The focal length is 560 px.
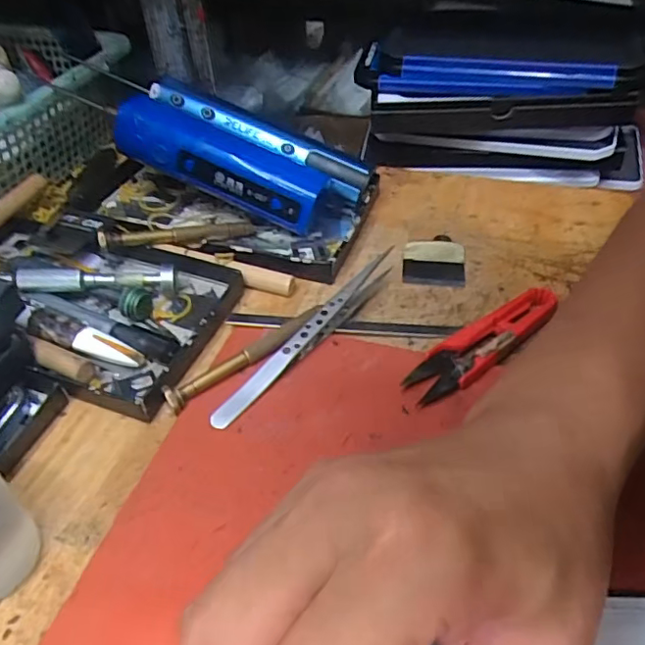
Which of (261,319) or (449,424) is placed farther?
(261,319)

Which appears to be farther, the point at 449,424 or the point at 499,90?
the point at 499,90

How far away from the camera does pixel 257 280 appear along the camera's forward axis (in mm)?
316

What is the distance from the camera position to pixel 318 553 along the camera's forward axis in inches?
5.56

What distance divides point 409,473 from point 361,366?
0.409 ft

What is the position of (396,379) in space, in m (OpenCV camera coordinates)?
(0.035, 0.027, 0.263)

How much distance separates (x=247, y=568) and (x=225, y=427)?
0.110 m

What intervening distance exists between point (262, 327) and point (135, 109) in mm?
154

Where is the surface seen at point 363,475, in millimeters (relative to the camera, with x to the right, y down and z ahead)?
(11, 41, 151)

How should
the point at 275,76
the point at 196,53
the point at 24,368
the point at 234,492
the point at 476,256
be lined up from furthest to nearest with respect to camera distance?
the point at 275,76 → the point at 196,53 → the point at 476,256 → the point at 24,368 → the point at 234,492

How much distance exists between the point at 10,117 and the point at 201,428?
22.3 cm

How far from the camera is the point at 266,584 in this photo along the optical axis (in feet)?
0.461

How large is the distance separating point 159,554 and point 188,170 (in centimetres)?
21.5

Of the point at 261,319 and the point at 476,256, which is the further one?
the point at 476,256

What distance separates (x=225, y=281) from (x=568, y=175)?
26.4cm

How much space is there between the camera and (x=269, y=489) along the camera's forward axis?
22.7 cm

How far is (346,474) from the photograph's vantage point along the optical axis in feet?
0.498

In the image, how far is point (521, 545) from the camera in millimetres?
141

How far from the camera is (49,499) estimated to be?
0.232m

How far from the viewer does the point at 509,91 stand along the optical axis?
376mm

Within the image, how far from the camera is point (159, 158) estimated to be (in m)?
0.335

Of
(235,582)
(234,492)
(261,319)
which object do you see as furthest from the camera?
(261,319)

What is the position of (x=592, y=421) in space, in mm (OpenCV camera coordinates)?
(87, 32, 181)
